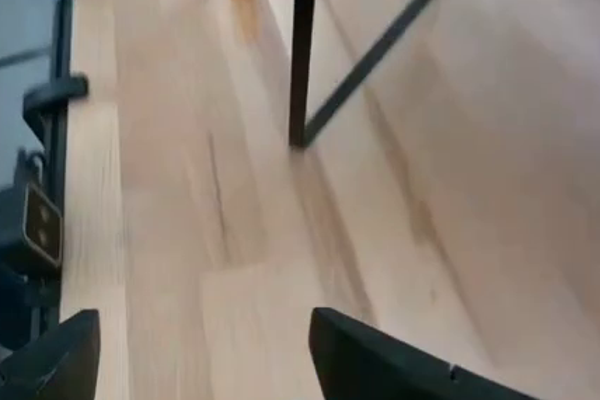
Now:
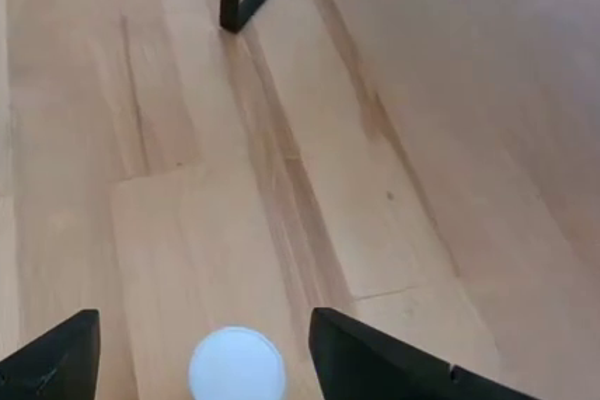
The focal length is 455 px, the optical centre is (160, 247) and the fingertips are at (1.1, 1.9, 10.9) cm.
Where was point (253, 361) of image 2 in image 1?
out of view
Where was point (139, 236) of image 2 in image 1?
[222, 320]
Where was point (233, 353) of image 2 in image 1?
out of view
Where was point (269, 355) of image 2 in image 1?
out of view
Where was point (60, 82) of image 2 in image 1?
[161, 190]
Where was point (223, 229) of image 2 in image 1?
[289, 317]
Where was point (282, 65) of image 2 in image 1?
[341, 177]
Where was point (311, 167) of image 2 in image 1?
[365, 268]
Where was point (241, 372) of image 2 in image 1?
out of view
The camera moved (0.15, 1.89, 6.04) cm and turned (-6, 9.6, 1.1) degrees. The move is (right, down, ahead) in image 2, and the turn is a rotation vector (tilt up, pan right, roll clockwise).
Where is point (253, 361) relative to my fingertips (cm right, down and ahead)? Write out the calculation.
Match in image 1: out of view, so can't triangulate
Depth: about 12.2 cm
Right of the camera = (x - centre x) * depth / focal length = (253 - 160) * 12.2 / 455 = 2.5 cm
Down from the camera = (y - centre y) * depth / focal length = (361 - 247) * 12.2 / 455 = 3.1 cm
Offset = (right, down, depth) - fingertips = (2.5, 3.1, 12.2) - (1.1, 1.9, 10.9) = (1.4, 1.2, 1.3) cm
Between the fingers? maybe
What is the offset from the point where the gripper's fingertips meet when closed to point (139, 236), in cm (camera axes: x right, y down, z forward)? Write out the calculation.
Match in image 1: (222, 320)
Lens distortion: small
Corrected for the turn = (222, 320) rotated by (6, -9.6, -1.1) degrees = (146, 271)
Shift in y = 271 - 236 = 35 px
Pixels from centre = 271 - 247 = 24 px
Depth = (focal length * move down - pixels from centre * move ahead) / shift = (455 * 1.89 - 24 * 6.04) / 35 = (859.95 - 144.96) / 35 = 714.99 / 35 = 20.4 cm
Right of the camera = (x - centre x) * depth / focal length = (139 - 160) * 20.4 / 455 = -0.9 cm
Down from the camera = (y - centre y) * depth / focal length = (236 - 247) * 20.4 / 455 = -0.5 cm
Offset = (right, down, depth) - fingertips = (-0.9, -0.5, 20.4) - (1.1, 1.9, 10.9) = (-2.0, -2.4, 9.5) cm
Between the fingers? no
